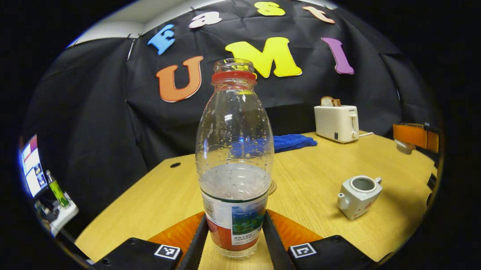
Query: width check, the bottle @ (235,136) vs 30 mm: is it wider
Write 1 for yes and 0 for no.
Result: 1
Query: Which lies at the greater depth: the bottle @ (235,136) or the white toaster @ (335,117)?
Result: the white toaster
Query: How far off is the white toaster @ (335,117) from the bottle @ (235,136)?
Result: 0.530 m
